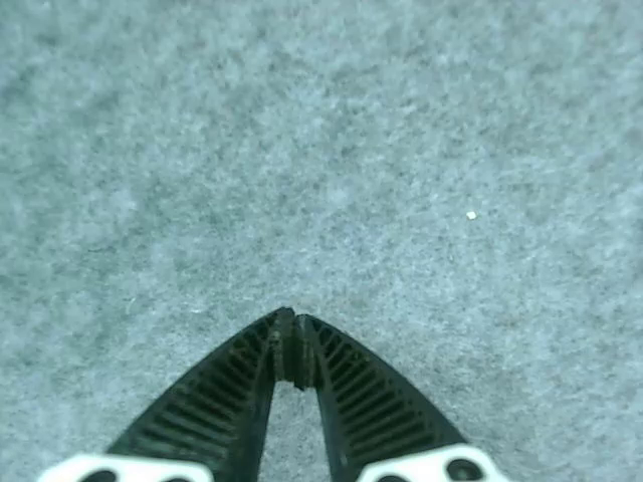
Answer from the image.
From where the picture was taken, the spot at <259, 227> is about 0.13 m away.
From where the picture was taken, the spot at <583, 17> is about 0.11 m away.
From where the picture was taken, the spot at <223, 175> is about 0.12 m away.
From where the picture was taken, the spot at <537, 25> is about 0.11 m away.
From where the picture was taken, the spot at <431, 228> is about 0.13 m away.
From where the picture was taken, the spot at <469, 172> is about 0.12 m away.
